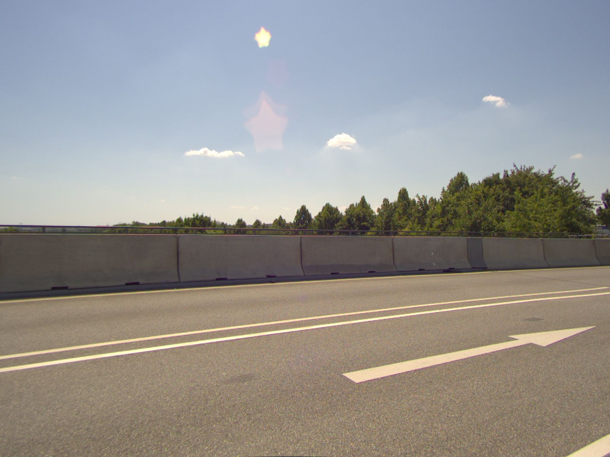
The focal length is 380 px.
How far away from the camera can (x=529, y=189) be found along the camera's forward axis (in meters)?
30.2

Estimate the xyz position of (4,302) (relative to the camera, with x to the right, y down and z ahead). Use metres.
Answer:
(-5.31, 1.25, 6.47)

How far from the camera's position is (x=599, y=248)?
704 inches

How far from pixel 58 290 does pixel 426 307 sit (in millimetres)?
7390

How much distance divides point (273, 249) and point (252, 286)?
1.96m

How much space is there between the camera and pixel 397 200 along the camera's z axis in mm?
56152

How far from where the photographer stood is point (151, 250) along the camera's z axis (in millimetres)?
8847

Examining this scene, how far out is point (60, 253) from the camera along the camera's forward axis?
7.86 m

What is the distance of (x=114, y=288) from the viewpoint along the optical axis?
8017 mm

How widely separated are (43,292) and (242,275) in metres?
4.35

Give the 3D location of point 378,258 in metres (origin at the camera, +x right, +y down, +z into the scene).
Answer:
(2.40, 0.96, 12.42)

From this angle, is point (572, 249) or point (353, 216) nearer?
point (572, 249)

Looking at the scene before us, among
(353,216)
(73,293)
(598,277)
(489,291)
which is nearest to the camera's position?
(73,293)

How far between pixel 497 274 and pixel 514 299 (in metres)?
4.57

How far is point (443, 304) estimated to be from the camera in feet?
23.4

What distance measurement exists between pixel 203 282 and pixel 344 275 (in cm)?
401

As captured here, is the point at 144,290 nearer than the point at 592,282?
Yes

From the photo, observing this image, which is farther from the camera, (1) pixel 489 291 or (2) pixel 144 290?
(1) pixel 489 291

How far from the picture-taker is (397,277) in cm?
1101

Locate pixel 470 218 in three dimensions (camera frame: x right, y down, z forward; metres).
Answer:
(9.34, -0.52, 21.52)

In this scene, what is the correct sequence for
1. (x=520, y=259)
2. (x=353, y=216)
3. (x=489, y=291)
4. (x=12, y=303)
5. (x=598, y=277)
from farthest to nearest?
(x=353, y=216), (x=520, y=259), (x=598, y=277), (x=489, y=291), (x=12, y=303)

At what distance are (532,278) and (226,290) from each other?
919 cm

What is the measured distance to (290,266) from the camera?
10703 millimetres
